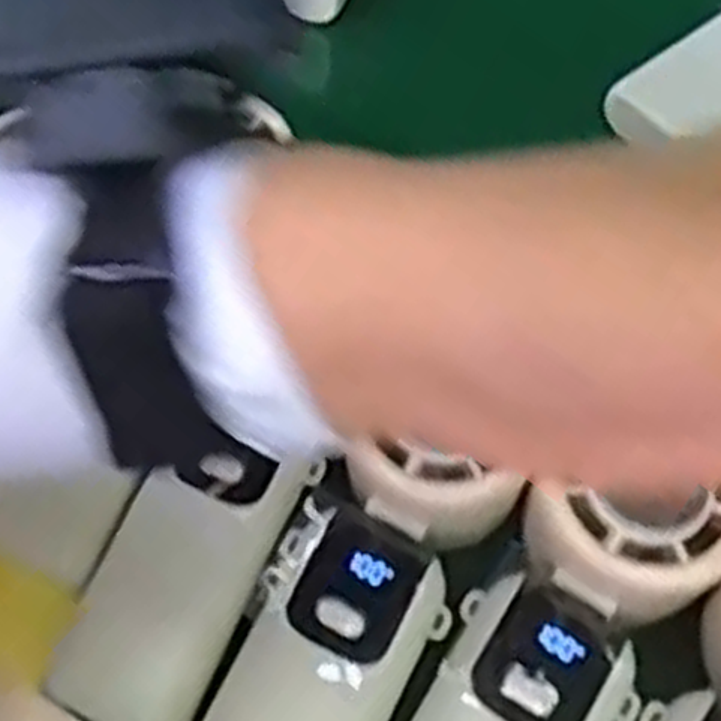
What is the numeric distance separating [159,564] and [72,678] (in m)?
0.04

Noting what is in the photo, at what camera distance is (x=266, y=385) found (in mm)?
204

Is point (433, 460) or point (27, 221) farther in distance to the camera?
point (433, 460)

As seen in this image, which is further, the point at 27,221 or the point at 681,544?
the point at 681,544

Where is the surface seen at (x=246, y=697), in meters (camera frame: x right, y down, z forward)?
(-0.032, 0.090, 0.325)

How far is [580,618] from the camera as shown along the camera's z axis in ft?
1.08

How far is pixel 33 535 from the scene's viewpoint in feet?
1.13

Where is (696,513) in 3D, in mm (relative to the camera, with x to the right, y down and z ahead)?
(87, 39, 325)

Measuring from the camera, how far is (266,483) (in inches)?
13.53

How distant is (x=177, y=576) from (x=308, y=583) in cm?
3.9

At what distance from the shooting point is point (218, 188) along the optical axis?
0.20m

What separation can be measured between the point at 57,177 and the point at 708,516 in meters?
0.20

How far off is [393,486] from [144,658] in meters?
0.08

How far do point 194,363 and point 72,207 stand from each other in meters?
0.04

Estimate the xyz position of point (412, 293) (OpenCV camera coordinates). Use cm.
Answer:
(0.8, -1.2, 19.7)

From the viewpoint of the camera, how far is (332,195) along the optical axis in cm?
19.6

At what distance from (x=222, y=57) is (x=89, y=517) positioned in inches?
7.42

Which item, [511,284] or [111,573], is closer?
[511,284]

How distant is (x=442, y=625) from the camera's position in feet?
1.11

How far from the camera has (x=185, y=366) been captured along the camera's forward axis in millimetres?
203

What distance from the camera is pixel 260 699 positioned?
1.063 ft
